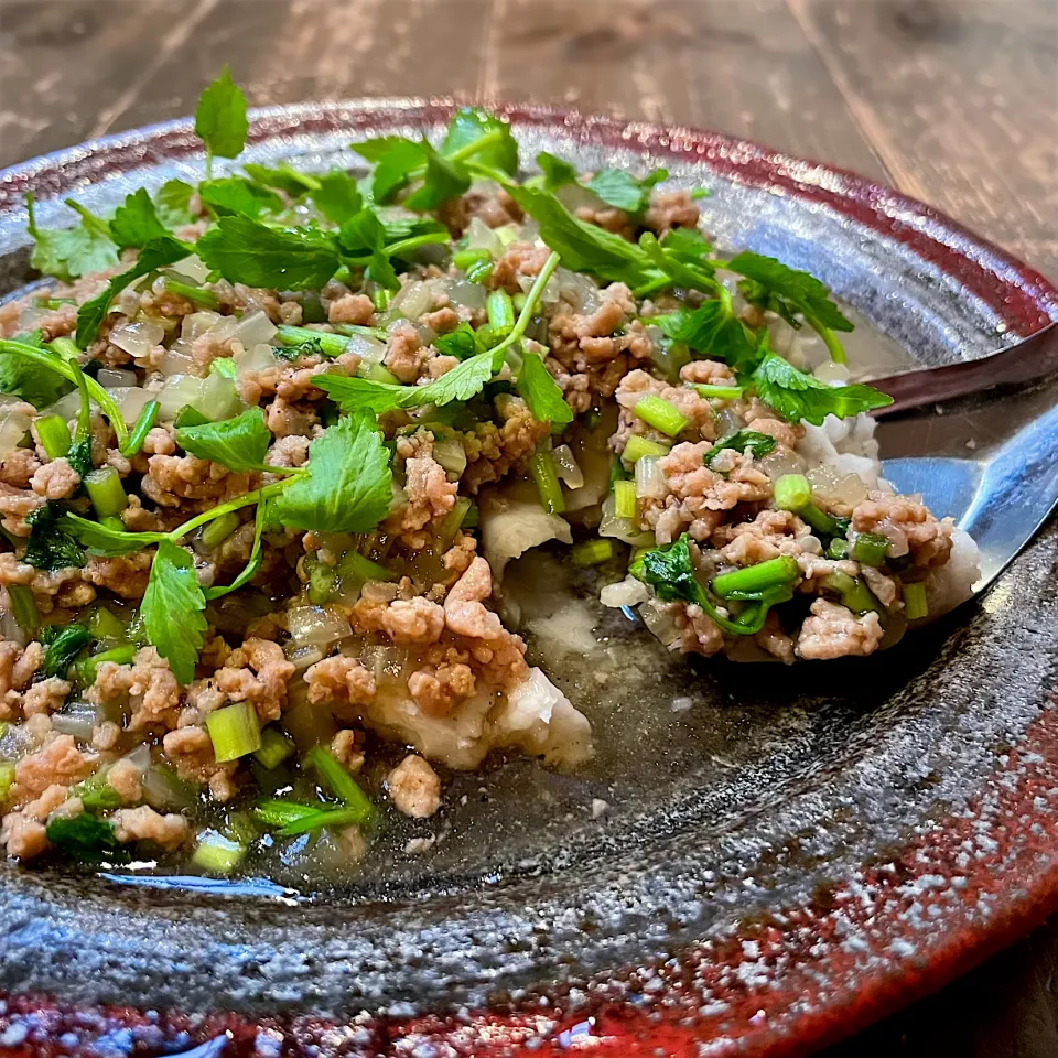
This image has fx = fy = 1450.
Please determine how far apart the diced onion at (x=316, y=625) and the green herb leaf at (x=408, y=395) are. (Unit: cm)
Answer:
5.0 cm
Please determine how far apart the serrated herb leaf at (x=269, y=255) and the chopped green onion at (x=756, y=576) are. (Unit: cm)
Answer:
12.6 cm
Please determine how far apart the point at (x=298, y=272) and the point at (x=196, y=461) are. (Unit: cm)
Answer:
5.5 cm
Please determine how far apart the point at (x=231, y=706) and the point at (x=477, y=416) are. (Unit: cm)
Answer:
8.2 cm
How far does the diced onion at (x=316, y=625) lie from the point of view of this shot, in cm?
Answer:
29.4 cm
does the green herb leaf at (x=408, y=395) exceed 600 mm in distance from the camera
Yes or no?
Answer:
no
